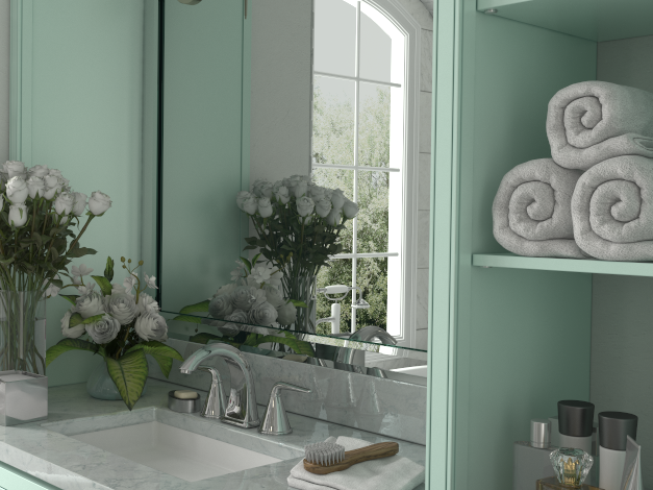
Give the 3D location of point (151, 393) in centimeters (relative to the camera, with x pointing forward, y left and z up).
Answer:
(258, 49, -42)

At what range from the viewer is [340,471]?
1.75 meters

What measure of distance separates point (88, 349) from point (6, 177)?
1.74ft

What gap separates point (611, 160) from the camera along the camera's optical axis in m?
1.38

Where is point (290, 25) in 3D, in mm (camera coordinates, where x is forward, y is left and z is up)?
(2386, 95, 569)

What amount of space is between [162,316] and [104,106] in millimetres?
657

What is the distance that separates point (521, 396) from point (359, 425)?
2.11 feet

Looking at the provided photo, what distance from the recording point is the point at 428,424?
1.55 meters

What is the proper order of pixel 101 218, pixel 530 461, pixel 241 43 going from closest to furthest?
pixel 241 43, pixel 101 218, pixel 530 461

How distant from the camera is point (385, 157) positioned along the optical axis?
7.13 ft

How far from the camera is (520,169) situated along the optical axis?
1471 mm

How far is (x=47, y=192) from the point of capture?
2281 millimetres

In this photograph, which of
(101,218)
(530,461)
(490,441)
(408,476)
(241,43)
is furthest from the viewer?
(530,461)

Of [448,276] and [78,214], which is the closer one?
[448,276]

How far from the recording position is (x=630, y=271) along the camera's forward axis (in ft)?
4.43

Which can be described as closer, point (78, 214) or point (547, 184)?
point (547, 184)

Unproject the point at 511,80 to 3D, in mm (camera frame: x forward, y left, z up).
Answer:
(1607, -315, 281)

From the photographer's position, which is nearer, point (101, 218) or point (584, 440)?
point (584, 440)

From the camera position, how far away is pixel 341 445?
1.79 meters

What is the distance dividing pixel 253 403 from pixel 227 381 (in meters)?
0.35

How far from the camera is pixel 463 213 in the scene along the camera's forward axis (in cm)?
152

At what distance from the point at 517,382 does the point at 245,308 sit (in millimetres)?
1039

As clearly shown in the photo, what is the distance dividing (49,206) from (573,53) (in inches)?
58.1
